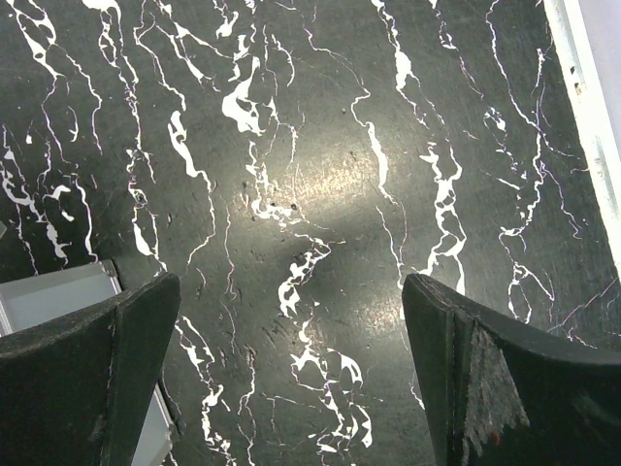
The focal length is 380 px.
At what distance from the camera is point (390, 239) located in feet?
0.963

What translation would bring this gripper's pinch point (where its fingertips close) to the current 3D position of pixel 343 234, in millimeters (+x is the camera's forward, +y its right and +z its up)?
(146, 33, 18)

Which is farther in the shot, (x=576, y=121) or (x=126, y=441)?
(x=576, y=121)

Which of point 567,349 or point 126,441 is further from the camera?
point 126,441

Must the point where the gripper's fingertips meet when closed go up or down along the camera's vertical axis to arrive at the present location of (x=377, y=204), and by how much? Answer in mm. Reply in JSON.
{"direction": "up", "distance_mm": 41}

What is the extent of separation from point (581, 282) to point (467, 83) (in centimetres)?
17.5

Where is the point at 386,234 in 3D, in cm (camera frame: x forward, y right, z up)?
(29.4, 5.8, 0.2)

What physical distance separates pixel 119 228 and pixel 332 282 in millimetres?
175

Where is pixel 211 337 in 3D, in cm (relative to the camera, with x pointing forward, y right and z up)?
(30.6, -8.1, -8.1)

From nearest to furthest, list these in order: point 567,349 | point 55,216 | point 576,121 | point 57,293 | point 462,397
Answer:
point 567,349
point 462,397
point 57,293
point 576,121
point 55,216

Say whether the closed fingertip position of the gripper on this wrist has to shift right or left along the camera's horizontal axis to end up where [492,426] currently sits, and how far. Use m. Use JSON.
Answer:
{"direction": "right", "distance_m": 0.046}

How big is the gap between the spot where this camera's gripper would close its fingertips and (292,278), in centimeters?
15.1

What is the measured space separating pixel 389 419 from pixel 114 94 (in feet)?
1.105

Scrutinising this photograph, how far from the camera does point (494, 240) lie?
290 mm

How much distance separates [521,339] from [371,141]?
9.05 inches

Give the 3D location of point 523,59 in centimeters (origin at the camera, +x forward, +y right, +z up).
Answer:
(27.9, 15.7, 13.1)

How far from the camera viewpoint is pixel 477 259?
291mm

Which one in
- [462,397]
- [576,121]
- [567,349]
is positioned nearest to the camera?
[567,349]

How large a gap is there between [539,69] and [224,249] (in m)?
0.273

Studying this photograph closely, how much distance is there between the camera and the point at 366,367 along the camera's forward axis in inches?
11.88

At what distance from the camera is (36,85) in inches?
11.78

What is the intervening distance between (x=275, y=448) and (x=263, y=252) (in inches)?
6.33

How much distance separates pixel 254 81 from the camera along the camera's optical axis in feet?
0.953

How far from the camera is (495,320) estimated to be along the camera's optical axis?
93 mm

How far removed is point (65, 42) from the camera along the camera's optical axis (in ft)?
0.970

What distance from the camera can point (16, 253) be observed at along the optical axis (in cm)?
31.0

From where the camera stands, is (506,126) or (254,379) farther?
(254,379)
